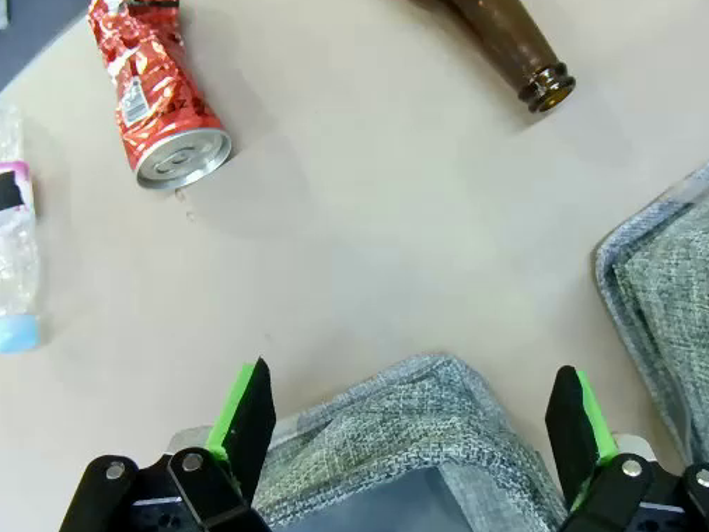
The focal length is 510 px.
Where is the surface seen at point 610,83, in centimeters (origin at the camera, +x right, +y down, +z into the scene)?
(13.1, -9.4, 22.7)

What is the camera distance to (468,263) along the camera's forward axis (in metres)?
0.221

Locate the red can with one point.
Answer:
(154, 80)

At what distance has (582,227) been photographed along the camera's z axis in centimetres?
21.8

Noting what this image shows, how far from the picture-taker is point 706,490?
0.268 feet

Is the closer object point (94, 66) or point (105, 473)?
point (105, 473)

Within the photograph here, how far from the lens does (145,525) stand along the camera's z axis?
0.309 feet

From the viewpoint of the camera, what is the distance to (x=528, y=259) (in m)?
0.219

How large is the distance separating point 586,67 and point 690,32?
86 mm

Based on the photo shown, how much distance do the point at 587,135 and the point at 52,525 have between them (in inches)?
14.34

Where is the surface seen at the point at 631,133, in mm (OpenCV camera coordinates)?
(138, -66, 223)

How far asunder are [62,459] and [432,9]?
31.5cm

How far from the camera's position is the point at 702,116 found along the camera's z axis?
0.220 meters

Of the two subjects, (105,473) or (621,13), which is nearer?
(105,473)

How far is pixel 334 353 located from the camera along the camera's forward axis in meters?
0.226

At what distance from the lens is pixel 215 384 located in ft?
0.765

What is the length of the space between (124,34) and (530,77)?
196 millimetres
